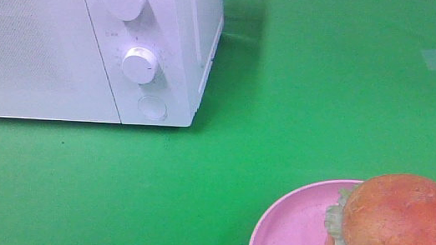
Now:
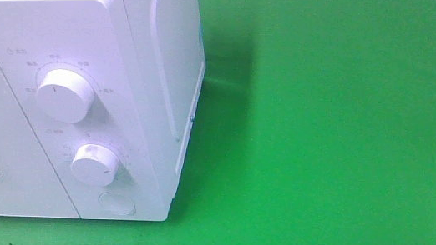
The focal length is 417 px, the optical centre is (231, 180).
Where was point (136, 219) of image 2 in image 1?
[165, 126]
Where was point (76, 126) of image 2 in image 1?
[128, 29]
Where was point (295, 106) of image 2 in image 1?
[299, 54]
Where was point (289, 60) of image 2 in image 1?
[296, 21]
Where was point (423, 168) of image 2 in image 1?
[404, 101]
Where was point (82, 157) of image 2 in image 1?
[131, 55]
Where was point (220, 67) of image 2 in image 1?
[236, 25]
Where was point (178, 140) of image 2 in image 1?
[201, 66]
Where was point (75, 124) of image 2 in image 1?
[128, 26]
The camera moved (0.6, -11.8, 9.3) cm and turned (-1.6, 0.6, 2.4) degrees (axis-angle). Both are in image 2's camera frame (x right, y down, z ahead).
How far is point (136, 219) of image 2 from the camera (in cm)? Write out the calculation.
Match in image 1: (165, 126)
Lens distortion: small
With the camera's turn undone = (165, 126) rotated by (1.6, -0.6, -2.4) degrees = (158, 117)
Parallax in y = 117 − 219 = -102 px
Pixels from centre = 117 − 180 = -63 px
Depth = (focal length × move down − pixels from centre × move ahead) / parallax = (417 × (-11.8) − (-63) × 9.3) / (-102) = (-4920.6 − (-585.9)) / (-102) = -4334.7 / (-102) = 42.5 cm
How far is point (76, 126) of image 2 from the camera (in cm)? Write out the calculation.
Match in image 1: (128, 29)
Lens distortion: small
With the camera's turn undone = (128, 29) rotated by (1.6, -0.6, -2.4) degrees = (116, 20)
Parallax in y = 20 − 126 = -106 px
Pixels from centre = 20 − 180 = -160 px
Depth = (focal length × move down − pixels from centre × move ahead) / parallax = (417 × (-11.8) − (-160) × 9.3) / (-106) = (-4920.6 − (-1488)) / (-106) = -3432.6 / (-106) = 32.4 cm
